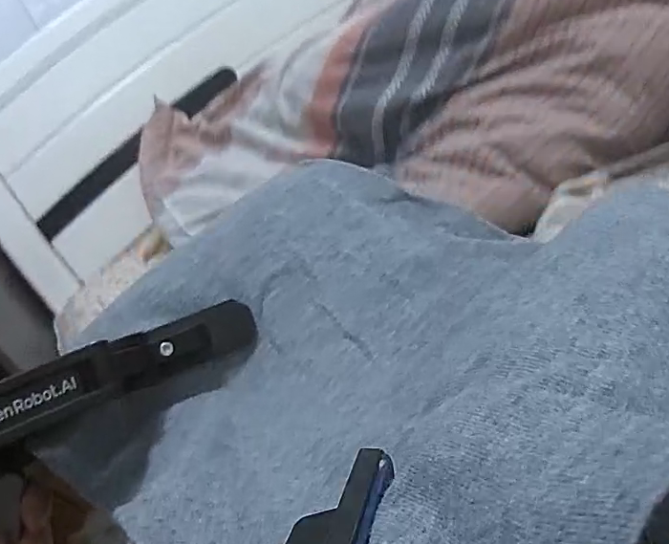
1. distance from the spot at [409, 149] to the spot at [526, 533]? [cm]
~65.7cm
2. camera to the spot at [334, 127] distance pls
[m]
~0.769m
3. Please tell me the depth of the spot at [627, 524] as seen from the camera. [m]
~0.066m
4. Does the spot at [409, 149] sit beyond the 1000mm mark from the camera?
Nope
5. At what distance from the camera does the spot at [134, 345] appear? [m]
~0.196m
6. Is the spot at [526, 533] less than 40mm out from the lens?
Nope
